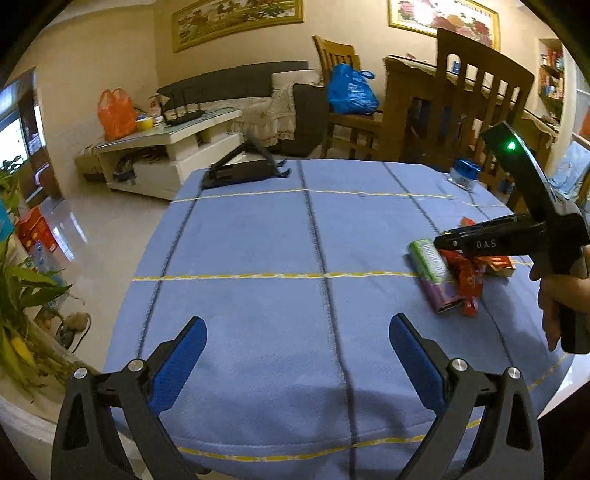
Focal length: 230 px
How far back from the lens is the crumpled red wrapper @ <466, 280>? Answer: roughly 16.9 centimeters
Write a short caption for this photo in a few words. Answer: Gripper facing a covered table in a living room
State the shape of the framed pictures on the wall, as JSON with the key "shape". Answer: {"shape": "rectangular"}
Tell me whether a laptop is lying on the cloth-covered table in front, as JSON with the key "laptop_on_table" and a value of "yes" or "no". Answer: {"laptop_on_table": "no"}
